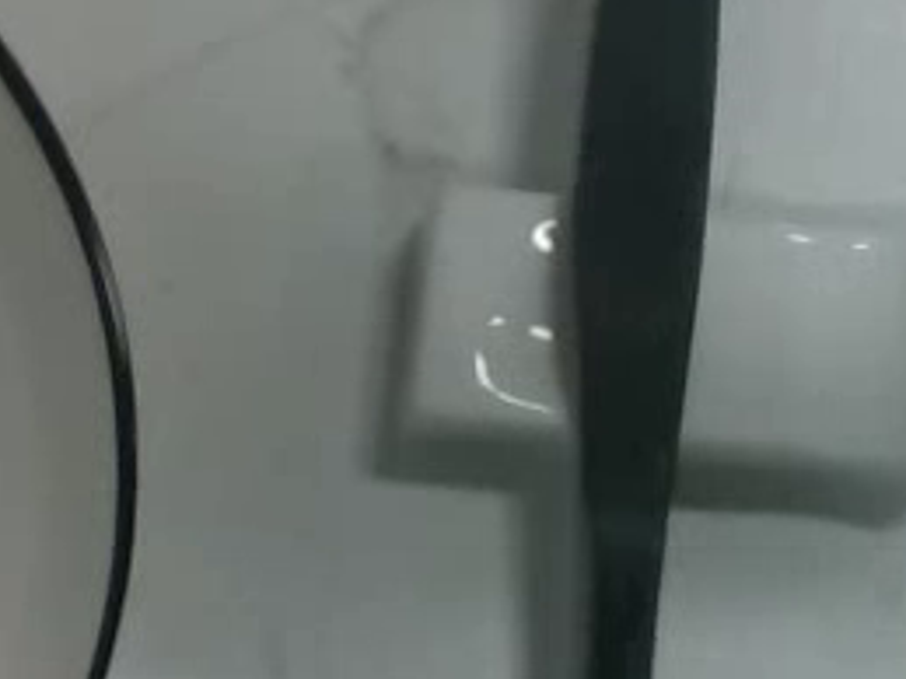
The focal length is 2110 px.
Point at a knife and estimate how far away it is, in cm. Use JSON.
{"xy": [648, 89], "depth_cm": 26.8}
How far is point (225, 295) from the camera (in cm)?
27.5
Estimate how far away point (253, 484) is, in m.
0.272
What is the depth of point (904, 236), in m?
0.268
